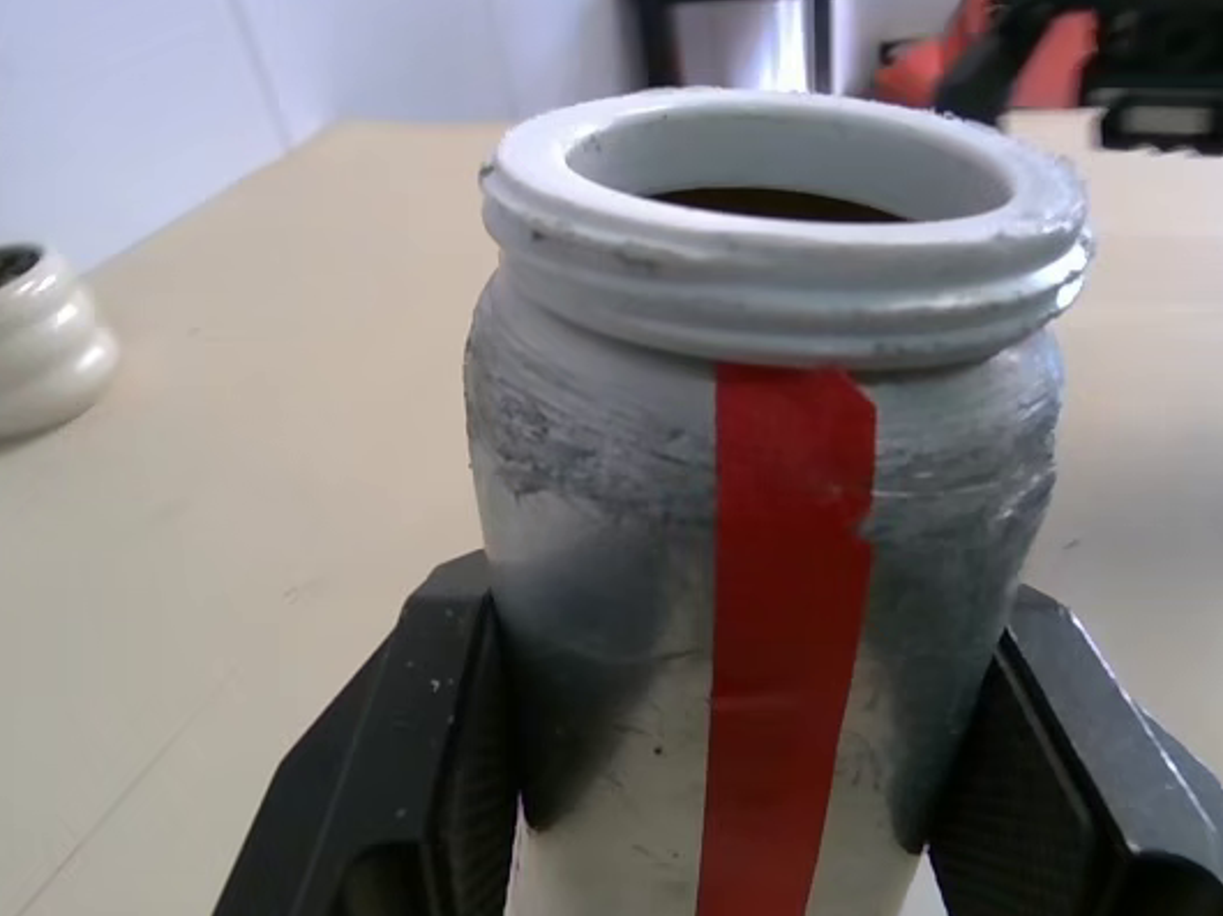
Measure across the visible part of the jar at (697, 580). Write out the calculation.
True size ≈ 3.9 cm
Edge pixels: (493, 563), (1008, 608)
Size in the image = √((1008 - 493)² + (608 - 563)²) = 517 px
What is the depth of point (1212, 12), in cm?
22.6
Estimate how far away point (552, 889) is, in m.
0.086
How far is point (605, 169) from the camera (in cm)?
7.1
